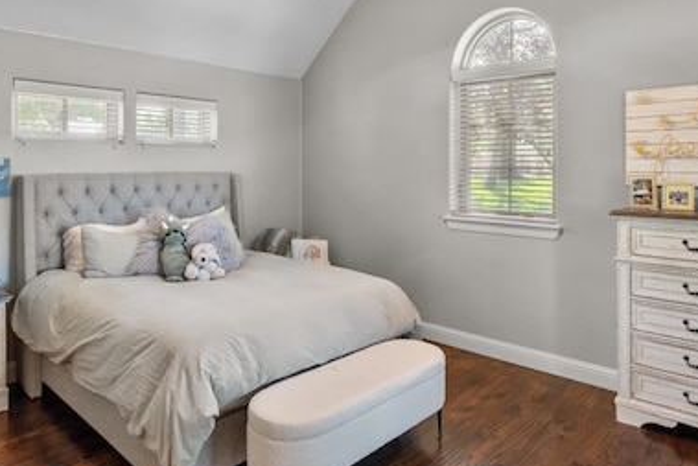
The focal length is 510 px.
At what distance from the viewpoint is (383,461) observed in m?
2.60

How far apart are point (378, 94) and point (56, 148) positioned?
2.47 meters

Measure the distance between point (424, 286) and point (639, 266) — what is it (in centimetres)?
179

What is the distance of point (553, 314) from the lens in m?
3.46

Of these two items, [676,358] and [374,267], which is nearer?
[676,358]

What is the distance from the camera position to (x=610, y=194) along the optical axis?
10.2 ft

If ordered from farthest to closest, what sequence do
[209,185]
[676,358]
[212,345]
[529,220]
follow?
[209,185] → [529,220] → [676,358] → [212,345]

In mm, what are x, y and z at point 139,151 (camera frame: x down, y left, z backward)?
(-650, 1628, -3978)

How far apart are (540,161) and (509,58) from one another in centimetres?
81

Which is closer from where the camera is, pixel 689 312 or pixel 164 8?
pixel 689 312

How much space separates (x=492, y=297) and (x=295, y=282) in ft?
5.18

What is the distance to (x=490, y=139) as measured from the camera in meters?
3.73

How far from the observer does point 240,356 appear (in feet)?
7.41

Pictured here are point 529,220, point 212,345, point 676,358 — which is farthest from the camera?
point 529,220

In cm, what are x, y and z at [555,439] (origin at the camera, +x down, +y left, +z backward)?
(107, -110, -275)

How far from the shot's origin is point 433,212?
405 centimetres

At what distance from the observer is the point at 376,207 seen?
4.44 m

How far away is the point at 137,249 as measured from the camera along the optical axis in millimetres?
3336

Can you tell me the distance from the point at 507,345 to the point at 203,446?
2.30 meters

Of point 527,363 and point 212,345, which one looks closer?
point 212,345

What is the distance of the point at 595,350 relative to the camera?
3300 mm

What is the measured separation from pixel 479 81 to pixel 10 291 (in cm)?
356

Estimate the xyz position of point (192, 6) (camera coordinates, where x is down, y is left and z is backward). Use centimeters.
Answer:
(-172, 118, -372)
